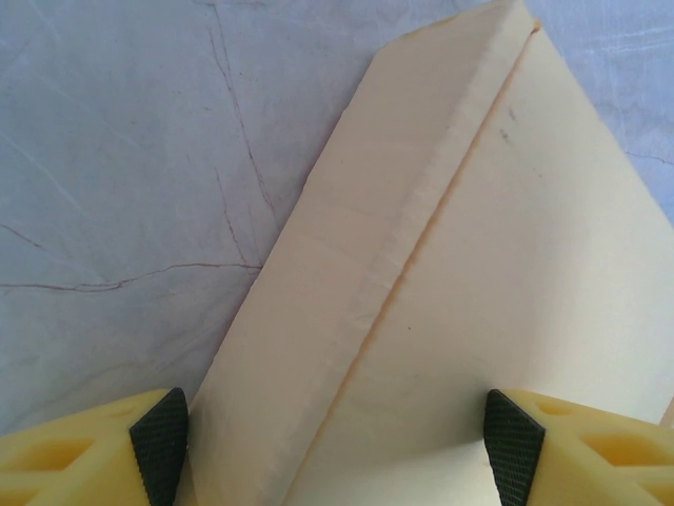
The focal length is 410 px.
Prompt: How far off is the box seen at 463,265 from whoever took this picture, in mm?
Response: about 76 millimeters

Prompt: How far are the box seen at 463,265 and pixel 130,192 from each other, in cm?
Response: about 6.6 centimeters

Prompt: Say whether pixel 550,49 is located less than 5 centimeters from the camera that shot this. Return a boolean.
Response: false

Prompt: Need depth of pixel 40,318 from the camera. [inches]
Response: about 3.1 inches

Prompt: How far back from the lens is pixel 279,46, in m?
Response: about 0.088 meters

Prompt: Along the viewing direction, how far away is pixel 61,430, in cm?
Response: about 7.0 centimeters

